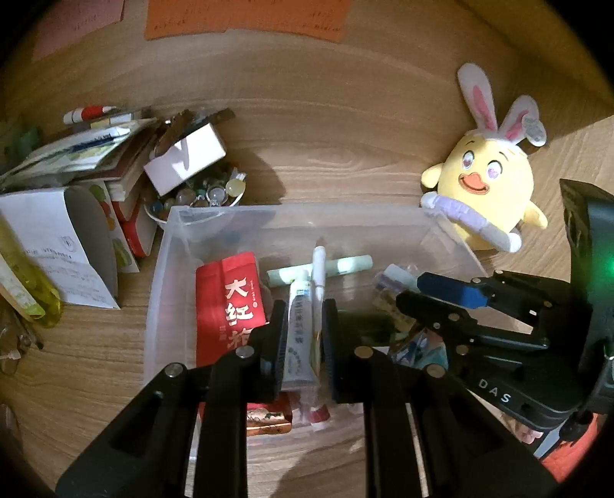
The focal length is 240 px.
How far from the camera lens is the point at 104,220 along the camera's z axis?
0.145 metres

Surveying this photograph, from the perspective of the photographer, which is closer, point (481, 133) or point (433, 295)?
point (433, 295)

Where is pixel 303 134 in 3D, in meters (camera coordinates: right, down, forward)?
(-0.004, -0.137, 0.261)

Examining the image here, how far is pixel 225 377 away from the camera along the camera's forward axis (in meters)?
0.065

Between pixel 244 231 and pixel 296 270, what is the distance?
0.187ft

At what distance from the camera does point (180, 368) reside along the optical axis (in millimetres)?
67

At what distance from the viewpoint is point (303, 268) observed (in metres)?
0.211

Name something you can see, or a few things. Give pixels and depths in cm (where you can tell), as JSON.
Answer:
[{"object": "red packet", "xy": [229, 302], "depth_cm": 15.9}, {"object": "desk", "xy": [344, 154], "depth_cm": 29.4}, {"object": "plush chick", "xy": [488, 184], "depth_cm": 22.9}, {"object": "pale green stick", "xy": [329, 267]}, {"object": "clear bin", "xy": [157, 269]}, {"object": "white tube", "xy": [297, 336], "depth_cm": 12.7}]

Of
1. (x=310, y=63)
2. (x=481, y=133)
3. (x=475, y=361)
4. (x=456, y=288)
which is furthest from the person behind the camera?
(x=481, y=133)

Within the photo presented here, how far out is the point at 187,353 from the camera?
0.131 m

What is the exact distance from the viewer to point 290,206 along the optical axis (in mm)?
181

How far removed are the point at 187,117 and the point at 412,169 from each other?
0.326 metres

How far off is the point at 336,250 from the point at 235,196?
11.3 cm

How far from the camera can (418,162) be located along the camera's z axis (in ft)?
1.085

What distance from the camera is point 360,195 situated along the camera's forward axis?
0.351 m

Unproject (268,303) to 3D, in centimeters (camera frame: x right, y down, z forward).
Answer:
(-2.8, 4.1, 17.1)

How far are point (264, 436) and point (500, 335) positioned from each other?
163 mm

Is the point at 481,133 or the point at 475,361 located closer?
the point at 475,361
